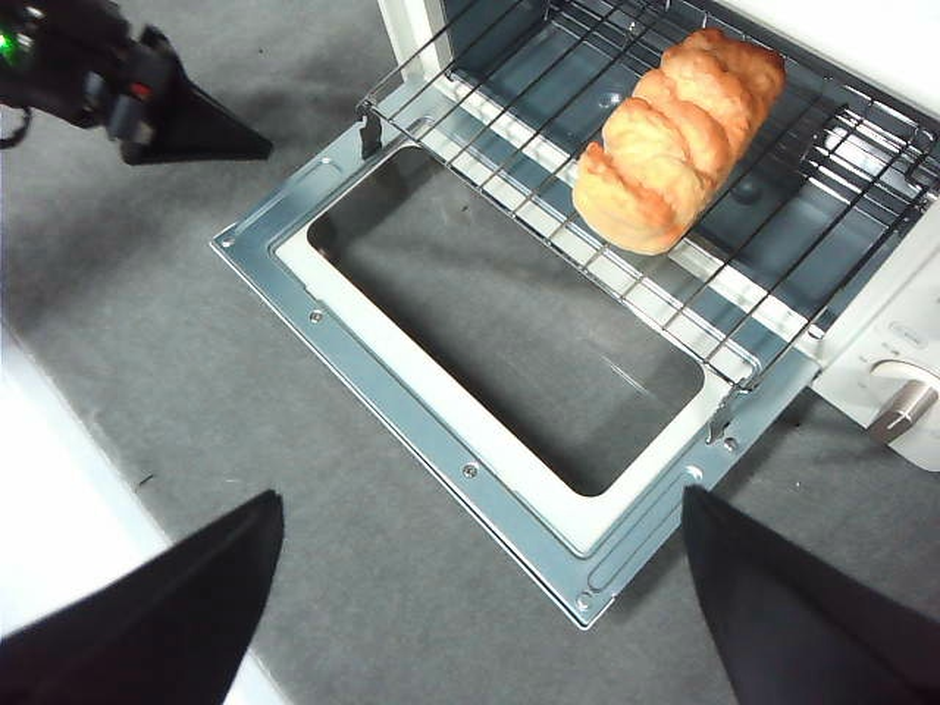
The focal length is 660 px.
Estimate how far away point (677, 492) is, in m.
0.32
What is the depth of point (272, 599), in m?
0.35
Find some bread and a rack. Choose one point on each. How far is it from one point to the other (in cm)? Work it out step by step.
Bread: at (691, 121), depth ≈ 27.2 cm
Rack: at (497, 94), depth ≈ 41.5 cm
Offset across the image ≈ 10.1 cm
Depth offset = 41.5 - 27.2 = 14.3 cm
Straight-line distance = sqrt(offset across the image^2 + depth offset^2) = sqrt(10.1^2 + 14.3^2) = 17.5 cm
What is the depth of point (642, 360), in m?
0.37
